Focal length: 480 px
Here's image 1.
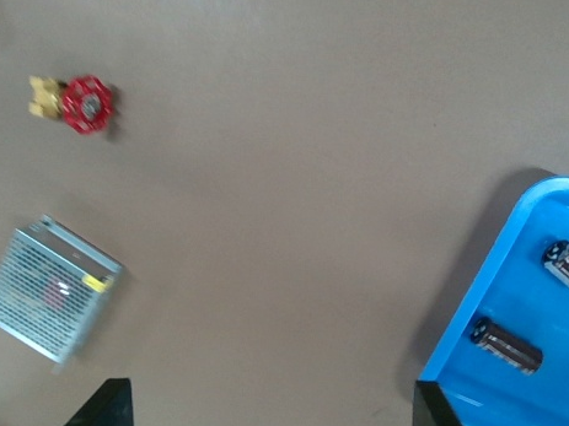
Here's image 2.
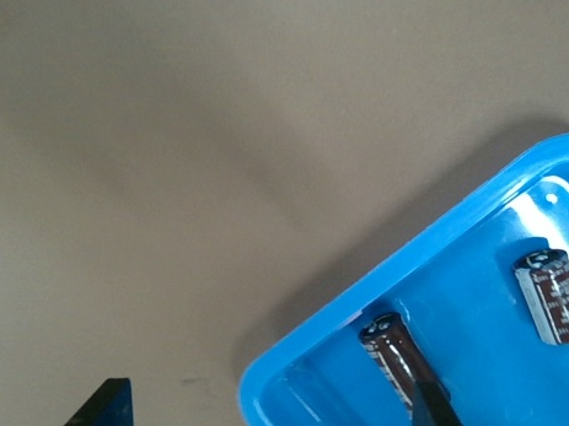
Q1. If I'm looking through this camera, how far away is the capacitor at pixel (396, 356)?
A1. 0.267 meters

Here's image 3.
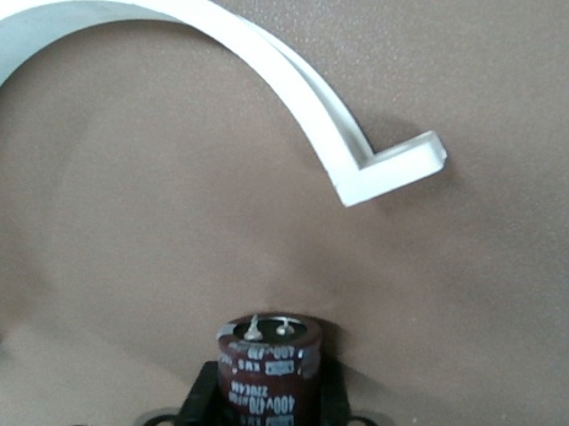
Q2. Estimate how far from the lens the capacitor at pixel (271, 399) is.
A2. 0.128 meters

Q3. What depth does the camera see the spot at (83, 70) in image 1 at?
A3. 0.456 meters

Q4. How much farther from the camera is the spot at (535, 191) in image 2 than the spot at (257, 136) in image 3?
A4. 0.120 meters

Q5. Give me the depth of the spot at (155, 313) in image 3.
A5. 0.165 meters

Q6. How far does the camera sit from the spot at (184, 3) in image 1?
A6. 0.429 meters

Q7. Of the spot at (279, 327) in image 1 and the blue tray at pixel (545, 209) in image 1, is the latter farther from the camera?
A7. No

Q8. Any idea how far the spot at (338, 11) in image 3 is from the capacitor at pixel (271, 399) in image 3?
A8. 0.108 meters

